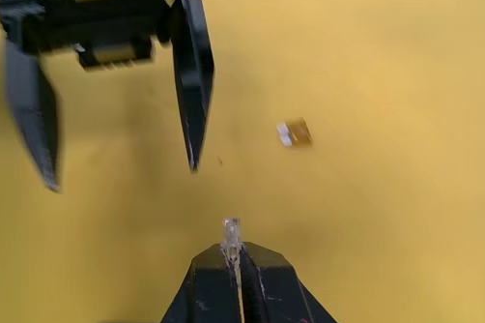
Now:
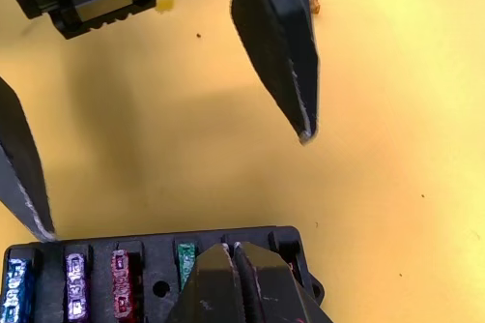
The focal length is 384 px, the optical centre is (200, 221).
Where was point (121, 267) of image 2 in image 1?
out of view
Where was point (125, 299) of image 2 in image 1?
out of view
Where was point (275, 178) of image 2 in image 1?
hidden
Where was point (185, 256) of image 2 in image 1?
out of view
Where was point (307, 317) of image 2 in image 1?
on the gripper
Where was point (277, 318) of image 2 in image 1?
on the gripper
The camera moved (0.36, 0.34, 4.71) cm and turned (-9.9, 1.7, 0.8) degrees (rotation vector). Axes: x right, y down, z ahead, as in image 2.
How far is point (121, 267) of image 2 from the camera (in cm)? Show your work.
In image 1: out of view, so can't triangulate
Depth ≈ 11.3 cm
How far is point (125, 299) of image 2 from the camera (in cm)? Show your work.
In image 1: out of view, so can't triangulate
Depth ≈ 10.9 cm
